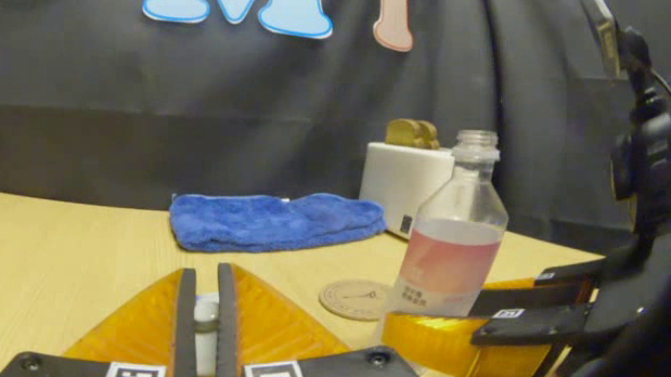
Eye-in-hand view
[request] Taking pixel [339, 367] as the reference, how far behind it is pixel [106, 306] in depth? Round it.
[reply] 0.16 m
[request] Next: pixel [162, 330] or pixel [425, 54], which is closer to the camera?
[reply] pixel [162, 330]
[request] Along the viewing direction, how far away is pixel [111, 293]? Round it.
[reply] 0.26 m
